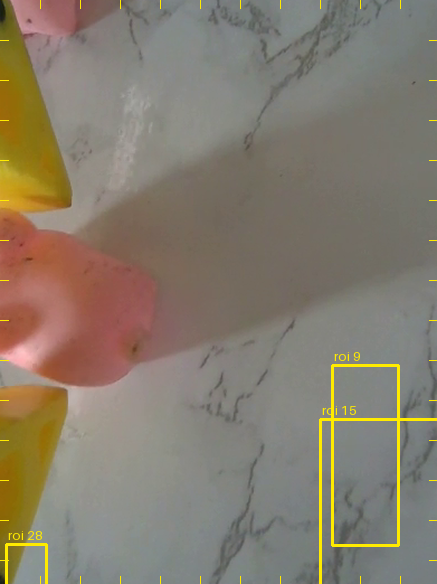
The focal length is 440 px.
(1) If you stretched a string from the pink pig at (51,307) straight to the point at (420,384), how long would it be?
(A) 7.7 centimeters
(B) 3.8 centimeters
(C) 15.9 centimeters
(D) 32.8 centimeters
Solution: A
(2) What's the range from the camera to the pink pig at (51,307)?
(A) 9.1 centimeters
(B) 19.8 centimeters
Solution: A
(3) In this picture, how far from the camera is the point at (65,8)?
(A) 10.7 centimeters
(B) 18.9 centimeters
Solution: A
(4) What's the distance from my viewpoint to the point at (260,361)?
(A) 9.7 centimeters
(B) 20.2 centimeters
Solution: A
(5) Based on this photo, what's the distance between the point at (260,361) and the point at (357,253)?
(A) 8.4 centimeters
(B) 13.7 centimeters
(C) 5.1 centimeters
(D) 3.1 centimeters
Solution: D
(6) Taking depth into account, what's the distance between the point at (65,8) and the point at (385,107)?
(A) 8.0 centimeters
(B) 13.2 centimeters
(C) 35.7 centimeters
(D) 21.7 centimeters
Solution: A
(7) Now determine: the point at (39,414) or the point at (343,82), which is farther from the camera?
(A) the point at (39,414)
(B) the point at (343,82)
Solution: B
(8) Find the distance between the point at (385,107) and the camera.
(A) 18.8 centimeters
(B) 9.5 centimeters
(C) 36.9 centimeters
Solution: B
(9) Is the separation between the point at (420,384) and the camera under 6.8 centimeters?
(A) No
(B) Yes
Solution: A
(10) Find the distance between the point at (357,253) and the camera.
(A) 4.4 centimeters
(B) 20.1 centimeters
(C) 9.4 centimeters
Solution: C
